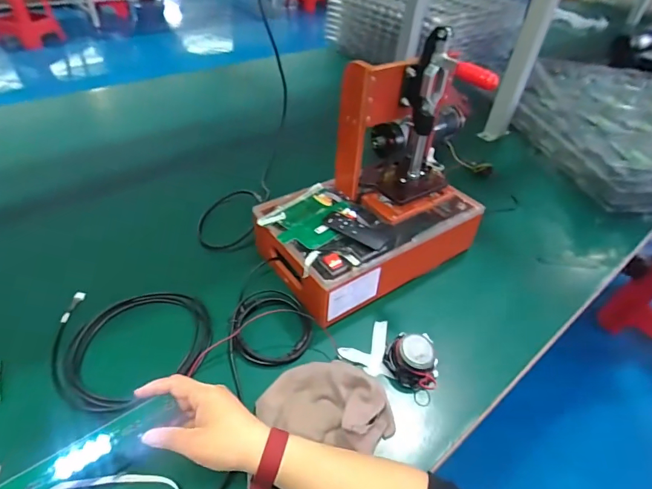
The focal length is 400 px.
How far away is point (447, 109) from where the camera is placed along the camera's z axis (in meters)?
0.893

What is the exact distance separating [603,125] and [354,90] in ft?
2.216

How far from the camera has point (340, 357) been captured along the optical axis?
0.535 metres

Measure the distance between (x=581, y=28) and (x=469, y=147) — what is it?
1.463 m

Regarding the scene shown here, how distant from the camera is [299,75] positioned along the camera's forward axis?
154.1cm

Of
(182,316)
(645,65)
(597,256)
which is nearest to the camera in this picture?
(182,316)

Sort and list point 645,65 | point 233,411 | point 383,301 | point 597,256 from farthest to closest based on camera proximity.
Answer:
1. point 645,65
2. point 597,256
3. point 383,301
4. point 233,411

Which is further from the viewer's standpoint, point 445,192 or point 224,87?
point 224,87

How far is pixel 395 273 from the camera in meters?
0.604

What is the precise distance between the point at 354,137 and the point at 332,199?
107 mm

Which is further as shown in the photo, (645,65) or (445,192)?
(645,65)

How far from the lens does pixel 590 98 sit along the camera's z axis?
1.005 m

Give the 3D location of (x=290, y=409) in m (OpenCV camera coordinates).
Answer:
(-0.041, 0.193, 0.471)

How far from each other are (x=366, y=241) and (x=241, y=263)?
0.212m

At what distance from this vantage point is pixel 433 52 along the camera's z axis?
516mm

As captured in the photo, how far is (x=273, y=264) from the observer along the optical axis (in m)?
0.638

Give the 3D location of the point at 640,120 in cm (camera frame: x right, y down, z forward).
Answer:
(73.7, -29.1, 94.1)

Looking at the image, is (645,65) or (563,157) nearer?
(563,157)

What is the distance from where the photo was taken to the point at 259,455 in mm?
385

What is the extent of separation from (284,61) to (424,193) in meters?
1.142

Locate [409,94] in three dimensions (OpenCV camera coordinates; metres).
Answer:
(0.116, -0.208, 0.559)

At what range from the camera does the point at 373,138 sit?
86.9cm

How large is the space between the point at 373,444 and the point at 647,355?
1.423 metres
